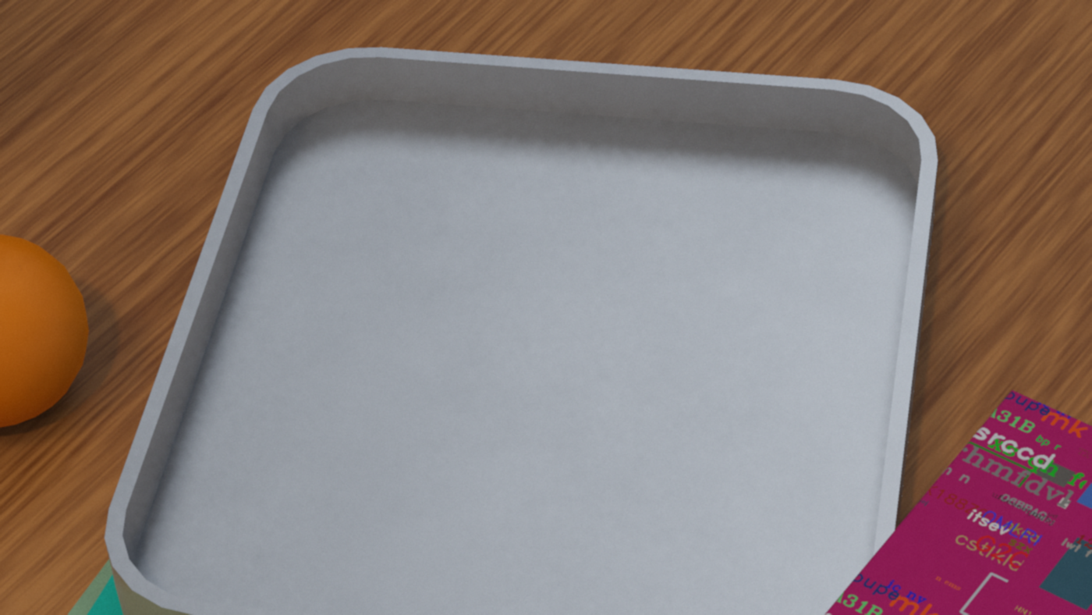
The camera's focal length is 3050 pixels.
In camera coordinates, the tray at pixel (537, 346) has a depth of 95.4 centimeters.
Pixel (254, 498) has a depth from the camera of 91.4 centimeters.
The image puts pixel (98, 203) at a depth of 101.7 centimeters.
